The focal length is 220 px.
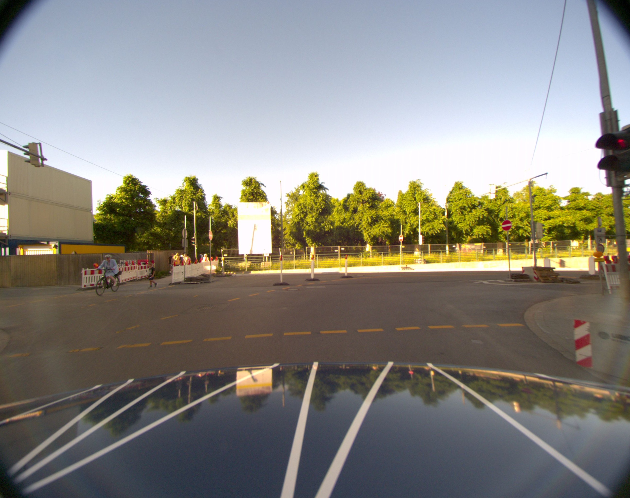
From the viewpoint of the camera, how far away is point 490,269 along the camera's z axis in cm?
2181

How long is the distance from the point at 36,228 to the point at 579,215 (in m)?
61.9

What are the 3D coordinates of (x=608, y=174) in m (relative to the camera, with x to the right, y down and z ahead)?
(3.53, -0.93, 2.67)

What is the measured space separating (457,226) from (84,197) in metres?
42.5

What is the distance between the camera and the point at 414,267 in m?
20.5

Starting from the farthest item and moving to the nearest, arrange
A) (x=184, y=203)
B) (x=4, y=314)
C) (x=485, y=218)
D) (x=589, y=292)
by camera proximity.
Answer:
(x=485, y=218)
(x=184, y=203)
(x=589, y=292)
(x=4, y=314)

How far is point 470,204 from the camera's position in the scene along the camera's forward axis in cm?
2875

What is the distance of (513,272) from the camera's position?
2029 cm

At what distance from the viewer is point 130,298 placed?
30.1ft

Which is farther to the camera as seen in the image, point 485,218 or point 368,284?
point 485,218

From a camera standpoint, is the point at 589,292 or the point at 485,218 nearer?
the point at 589,292

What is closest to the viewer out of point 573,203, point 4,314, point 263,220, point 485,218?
point 4,314

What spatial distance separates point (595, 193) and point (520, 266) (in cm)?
3177

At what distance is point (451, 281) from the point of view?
43.0 ft

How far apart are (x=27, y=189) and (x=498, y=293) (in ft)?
95.9

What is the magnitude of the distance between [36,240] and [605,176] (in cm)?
2722

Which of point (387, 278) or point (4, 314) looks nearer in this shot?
point (4, 314)

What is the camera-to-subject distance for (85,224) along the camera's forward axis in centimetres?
1978

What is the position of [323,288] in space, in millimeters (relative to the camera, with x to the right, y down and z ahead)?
(334, 1797, 10830)

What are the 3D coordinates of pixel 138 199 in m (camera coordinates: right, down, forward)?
(-19.76, -5.79, 24.63)

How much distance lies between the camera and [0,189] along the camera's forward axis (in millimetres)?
14477

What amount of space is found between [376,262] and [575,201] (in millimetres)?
39300

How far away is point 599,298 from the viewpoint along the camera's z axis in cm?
771
